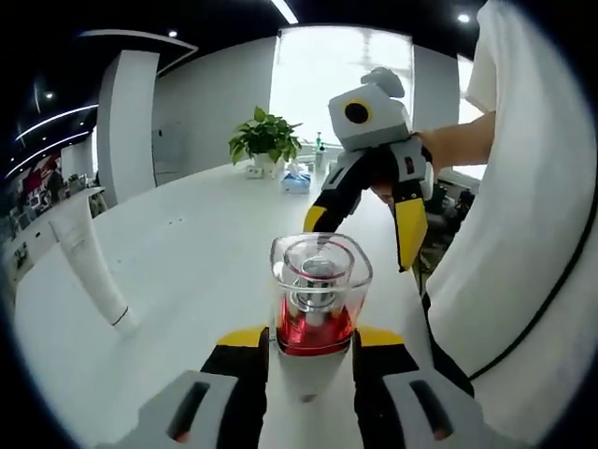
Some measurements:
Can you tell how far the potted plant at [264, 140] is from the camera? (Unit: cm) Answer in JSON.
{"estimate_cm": 85.5}
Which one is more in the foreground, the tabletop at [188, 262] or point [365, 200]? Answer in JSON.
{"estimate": "tabletop at [188, 262]"}
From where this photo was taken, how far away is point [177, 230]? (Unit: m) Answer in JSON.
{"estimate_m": 0.426}
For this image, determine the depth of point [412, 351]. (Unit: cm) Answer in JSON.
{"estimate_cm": 19.0}
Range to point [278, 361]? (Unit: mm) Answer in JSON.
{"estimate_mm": 182}
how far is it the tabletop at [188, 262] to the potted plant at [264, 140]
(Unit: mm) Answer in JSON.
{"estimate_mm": 738}
